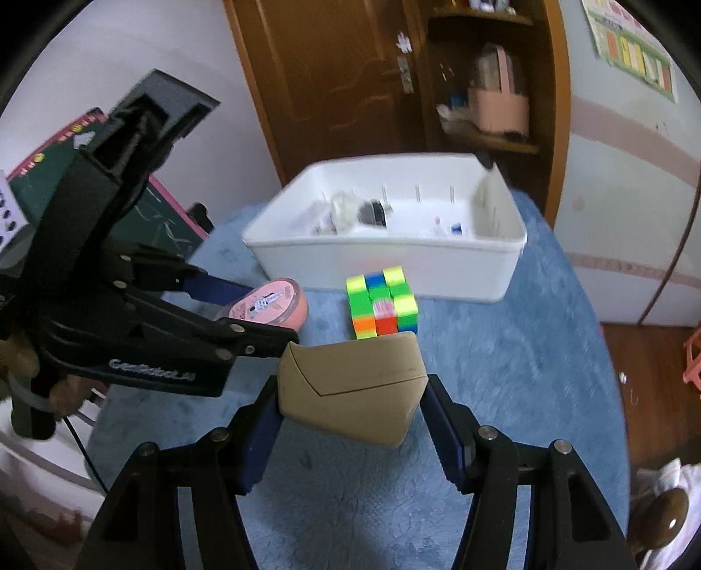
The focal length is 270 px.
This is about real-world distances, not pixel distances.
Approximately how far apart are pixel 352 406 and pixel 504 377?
17.7 cm

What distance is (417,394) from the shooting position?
92 millimetres

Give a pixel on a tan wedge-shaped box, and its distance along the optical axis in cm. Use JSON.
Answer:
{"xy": [351, 386], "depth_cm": 9.4}

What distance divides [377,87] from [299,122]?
1.456 feet

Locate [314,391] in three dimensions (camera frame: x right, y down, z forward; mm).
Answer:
(-15, 29, 94)

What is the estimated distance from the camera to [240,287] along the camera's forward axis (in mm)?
172

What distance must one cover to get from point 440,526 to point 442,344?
161 mm

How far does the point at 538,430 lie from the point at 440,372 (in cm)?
10.3

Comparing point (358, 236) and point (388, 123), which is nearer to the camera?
point (358, 236)

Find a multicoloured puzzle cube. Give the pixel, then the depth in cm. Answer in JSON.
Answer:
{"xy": [381, 303], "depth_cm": 22.2}

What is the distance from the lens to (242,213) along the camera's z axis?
22.05 inches

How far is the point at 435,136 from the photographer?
3.387 feet

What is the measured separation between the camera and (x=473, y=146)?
2.002 ft

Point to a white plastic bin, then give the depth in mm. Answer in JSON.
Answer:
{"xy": [394, 259], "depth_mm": 253}

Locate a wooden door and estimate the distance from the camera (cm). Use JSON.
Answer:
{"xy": [342, 79], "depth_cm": 92.0}

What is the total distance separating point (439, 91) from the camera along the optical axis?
857 millimetres

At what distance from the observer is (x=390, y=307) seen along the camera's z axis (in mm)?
218

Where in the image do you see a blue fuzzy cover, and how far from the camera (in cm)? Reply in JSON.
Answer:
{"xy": [504, 373], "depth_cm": 20.9}

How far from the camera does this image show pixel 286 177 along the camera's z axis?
1400 millimetres

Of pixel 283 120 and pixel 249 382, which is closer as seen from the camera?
pixel 249 382

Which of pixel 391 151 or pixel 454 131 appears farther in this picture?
pixel 391 151

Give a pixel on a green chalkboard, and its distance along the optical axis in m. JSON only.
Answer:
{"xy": [167, 219], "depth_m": 0.550}

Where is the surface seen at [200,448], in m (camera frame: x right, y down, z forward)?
(-0.046, 0.041, 0.063)
